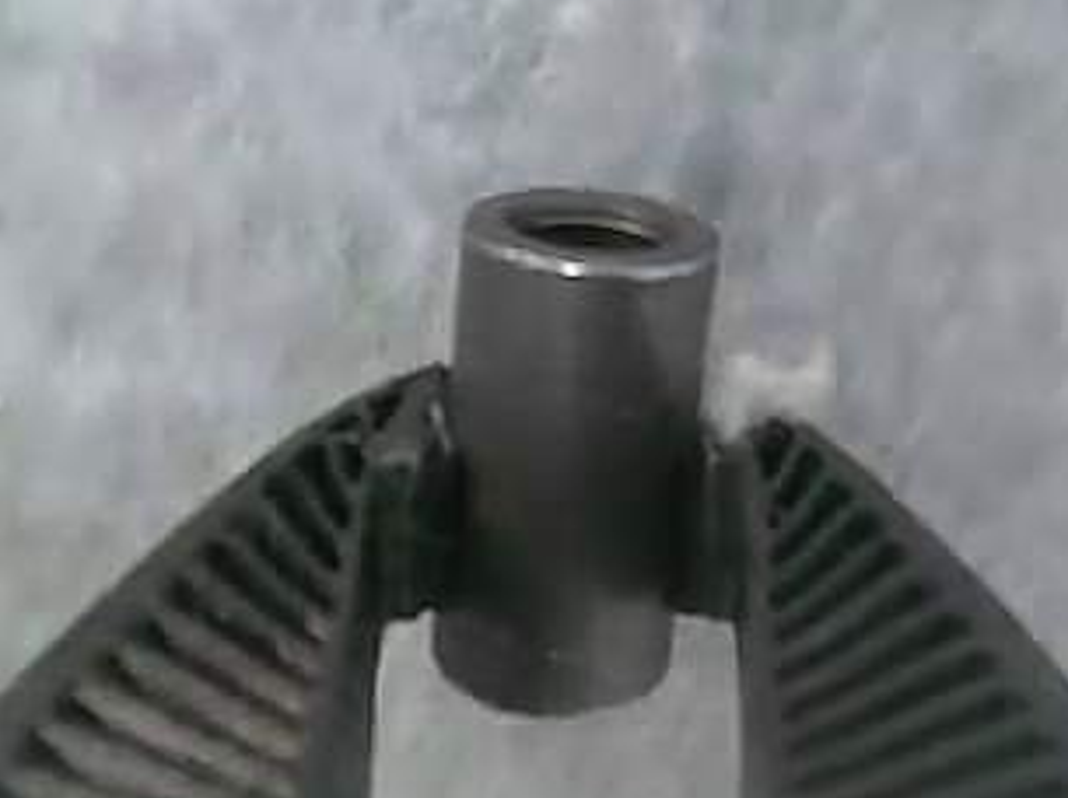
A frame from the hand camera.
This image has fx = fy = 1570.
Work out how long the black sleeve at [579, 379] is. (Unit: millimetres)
Roughly 41 mm.

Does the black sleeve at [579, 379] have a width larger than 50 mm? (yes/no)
No.

